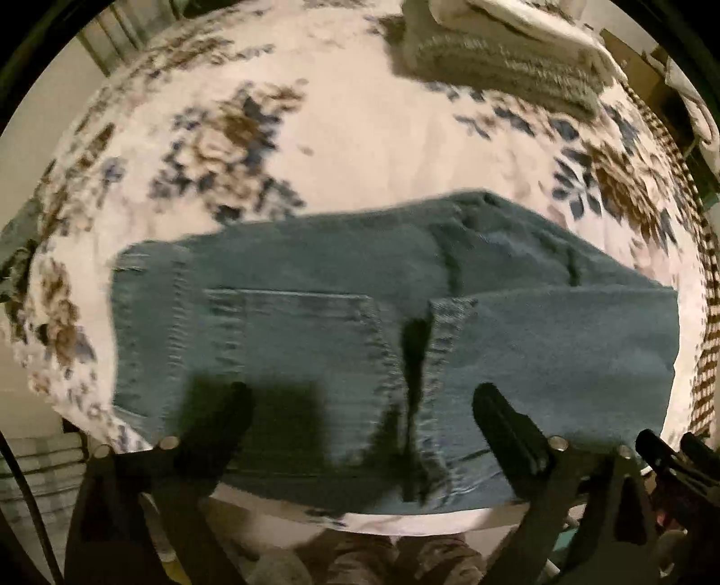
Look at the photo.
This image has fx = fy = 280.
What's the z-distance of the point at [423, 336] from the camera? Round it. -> 18 cm.
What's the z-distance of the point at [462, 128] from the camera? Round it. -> 22 cm.
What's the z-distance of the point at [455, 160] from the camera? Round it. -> 21 cm.
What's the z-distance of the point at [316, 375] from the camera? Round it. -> 18 cm.
